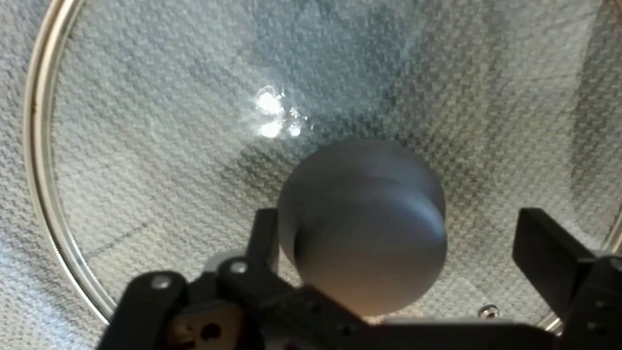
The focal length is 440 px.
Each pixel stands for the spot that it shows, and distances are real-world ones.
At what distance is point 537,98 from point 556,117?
0.041 feet

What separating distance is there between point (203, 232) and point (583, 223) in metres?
0.174

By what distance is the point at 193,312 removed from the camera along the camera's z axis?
109 mm

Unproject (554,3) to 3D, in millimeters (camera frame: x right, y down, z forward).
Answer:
(91, -64, 164)

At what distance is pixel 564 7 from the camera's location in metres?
0.165

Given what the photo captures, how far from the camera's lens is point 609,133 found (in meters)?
0.184

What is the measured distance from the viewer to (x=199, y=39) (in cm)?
16.7

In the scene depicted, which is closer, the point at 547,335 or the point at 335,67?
the point at 547,335

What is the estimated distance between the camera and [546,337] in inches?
3.58

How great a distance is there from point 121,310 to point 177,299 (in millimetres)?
12

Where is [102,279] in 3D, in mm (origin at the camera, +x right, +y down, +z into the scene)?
(-98, 49, 206)

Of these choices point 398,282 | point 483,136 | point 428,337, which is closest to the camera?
point 428,337

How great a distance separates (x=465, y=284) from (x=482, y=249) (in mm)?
20

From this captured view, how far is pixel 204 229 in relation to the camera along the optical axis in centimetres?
19.6

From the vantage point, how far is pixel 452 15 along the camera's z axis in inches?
6.51

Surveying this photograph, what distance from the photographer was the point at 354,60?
6.71 inches

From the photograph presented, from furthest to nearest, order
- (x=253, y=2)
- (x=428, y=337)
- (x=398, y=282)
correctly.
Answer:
(x=253, y=2) → (x=398, y=282) → (x=428, y=337)

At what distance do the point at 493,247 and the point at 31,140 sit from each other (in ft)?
0.672

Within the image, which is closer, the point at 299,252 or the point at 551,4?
the point at 299,252

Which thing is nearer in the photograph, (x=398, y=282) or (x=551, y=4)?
(x=398, y=282)

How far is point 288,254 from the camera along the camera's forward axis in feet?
0.514

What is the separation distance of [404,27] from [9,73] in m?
0.151

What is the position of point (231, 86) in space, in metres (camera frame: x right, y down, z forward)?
(-0.031, -0.035, 0.173)
